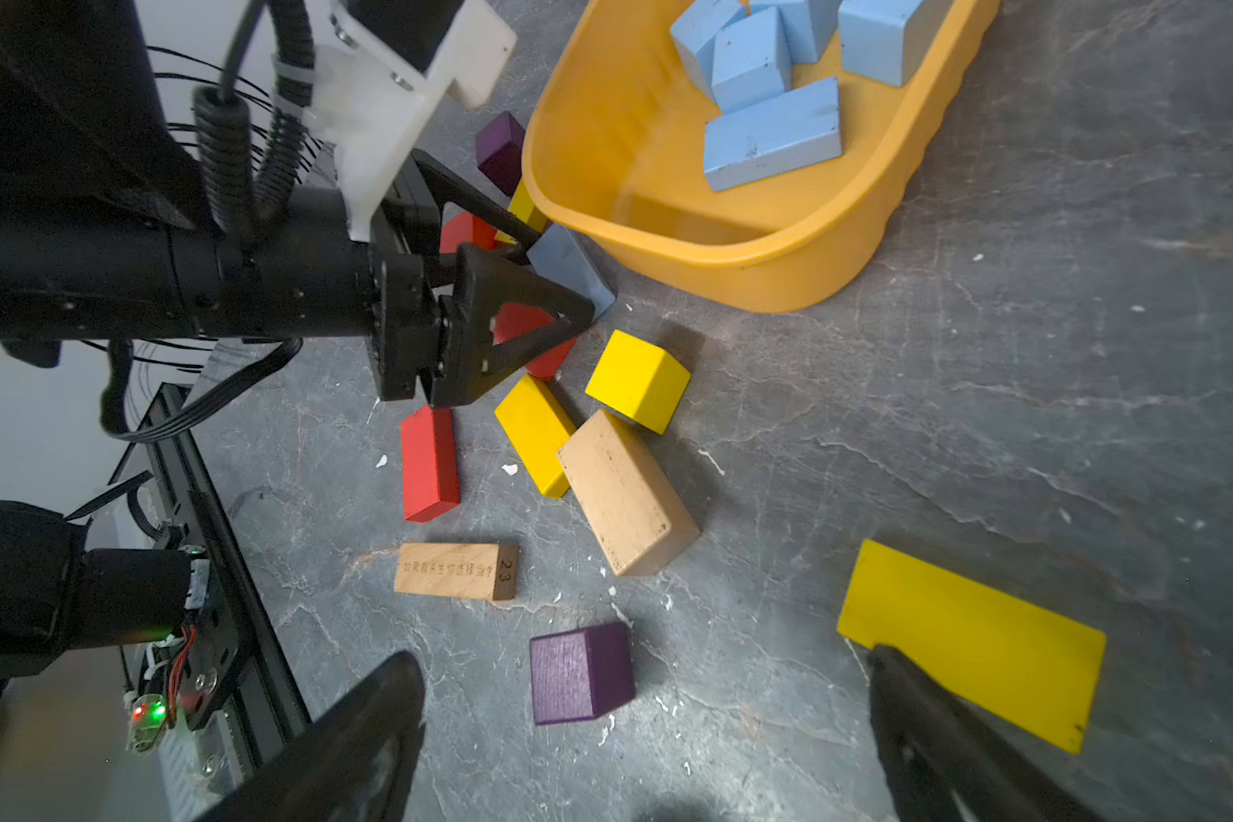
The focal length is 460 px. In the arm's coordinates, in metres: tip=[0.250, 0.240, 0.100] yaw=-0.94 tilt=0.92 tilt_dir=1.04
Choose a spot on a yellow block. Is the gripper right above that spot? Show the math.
Yellow block: pixel (1011, 655)
Spot straight below the gripper: (758, 635)
Offset right in the picture ≈ 0.074 m
Offset up in the picture ≈ -0.001 m
Picture right, in the arm's axes = (cos(yaw), sin(yaw)) = (cos(-0.94), sin(-0.94)) = (0.590, -0.808)
Picture up, in the arm's axes = (-sin(yaw), cos(yaw)) = (0.808, 0.590)
Move = offset right × picture right + offset up × picture up = 0.074 × (0.590, -0.808) + (-0.001) × (0.808, 0.590) = (0.043, -0.060) m
New position = tip + move = (0.250, 0.240) + (0.043, -0.060) = (0.293, 0.180) m
Length of the move = √(0.043² + (-0.060)²) = 0.074 m
Lined up (within 0.02 m)? 0.074 ≥ 0.02, so no
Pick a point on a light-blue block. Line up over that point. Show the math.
Light-blue block: pixel (778, 135)
Spot straight below the gripper: (758, 635)
Offset right in the picture ≈ 0.029 m
Offset up in the picture ≈ 0.193 m
Picture right, in the arm's axes = (cos(yaw), sin(yaw)) = (cos(-0.94), sin(-0.94)) = (0.590, -0.808)
Picture up, in the arm's axes = (-sin(yaw), cos(yaw)) = (0.808, 0.590)
Move = offset right × picture right + offset up × picture up = 0.029 × (0.590, -0.808) + 0.193 × (0.808, 0.590) = (0.173, 0.090) m
New position = tip + move = (0.250, 0.240) + (0.173, 0.090) = (0.423, 0.330) m
Length of the move = √(0.173² + 0.090²) = 0.195 m
Lined up already (within 0.02 m)? 0.195 ≥ 0.02, so no
